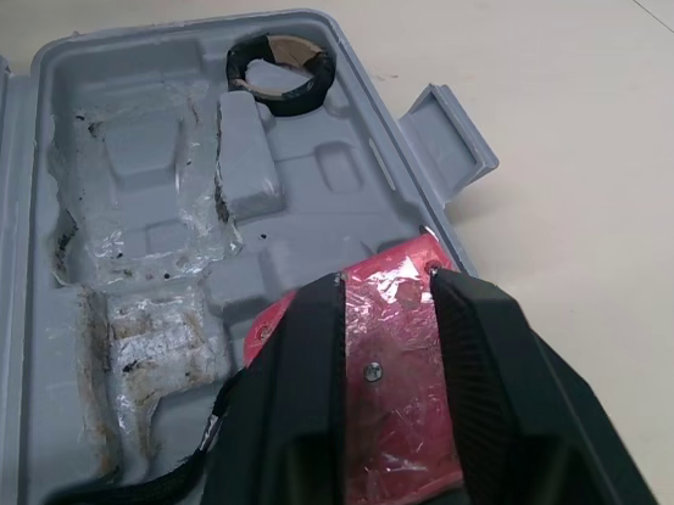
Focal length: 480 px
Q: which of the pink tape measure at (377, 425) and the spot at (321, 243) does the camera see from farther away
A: spot at (321, 243)
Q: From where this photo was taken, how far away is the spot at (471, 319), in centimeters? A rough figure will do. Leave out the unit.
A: 7
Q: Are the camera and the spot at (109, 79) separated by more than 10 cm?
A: Yes
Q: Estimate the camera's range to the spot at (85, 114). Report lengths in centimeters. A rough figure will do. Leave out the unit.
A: 20
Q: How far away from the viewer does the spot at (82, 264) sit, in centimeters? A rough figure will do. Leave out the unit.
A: 15
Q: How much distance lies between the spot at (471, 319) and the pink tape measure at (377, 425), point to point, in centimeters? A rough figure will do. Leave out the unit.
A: 4
